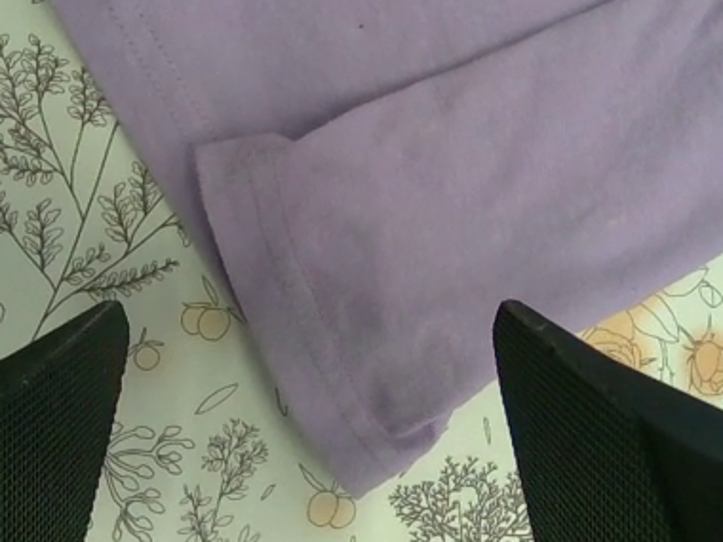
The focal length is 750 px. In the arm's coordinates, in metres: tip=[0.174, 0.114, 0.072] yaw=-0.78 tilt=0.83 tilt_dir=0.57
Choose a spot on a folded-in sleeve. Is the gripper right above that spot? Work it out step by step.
Folded-in sleeve: at (562, 174)
Going straight down, the gripper lands at: (263, 278)
Offset right in the picture ≈ 0.093 m
Offset up in the picture ≈ 0.028 m
Picture right, in the arm's axes = (cos(yaw), sin(yaw)) = (cos(-0.78), sin(-0.78)) = (0.711, -0.703)
Picture up, in the arm's axes = (-sin(yaw), cos(yaw)) = (0.703, 0.711)
Move = offset right * picture right + offset up * picture up = 0.093 * (0.711, -0.703) + 0.028 * (0.703, 0.711) = (0.086, -0.045) m
New position = tip + move = (0.174, 0.114) + (0.086, -0.045) = (0.260, 0.069) m
Length of the move = sqrt(0.086^2 + (-0.045)^2) = 0.097 m
Lined up (within 0.02 m)? 0.097 >= 0.02, so no
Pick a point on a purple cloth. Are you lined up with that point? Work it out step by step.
Purple cloth: at (451, 37)
Going straight down, the gripper lands at: (263, 278)
Offset right in the picture ≈ 0.056 m
Offset up in the picture ≈ 0.068 m
Picture right, in the arm's axes = (cos(yaw), sin(yaw)) = (cos(-0.78), sin(-0.78)) = (0.711, -0.703)
Picture up, in the arm's axes = (-sin(yaw), cos(yaw)) = (0.703, 0.711)
Move = offset right * picture right + offset up * picture up = 0.056 * (0.711, -0.703) + 0.068 * (0.703, 0.711) = (0.088, 0.009) m
New position = tip + move = (0.174, 0.114) + (0.088, 0.009) = (0.262, 0.123) m
Length of the move = sqrt(0.088^2 + 0.009^2) = 0.088 m
Lined up (within 0.02 m)? 0.088 >= 0.02, so no
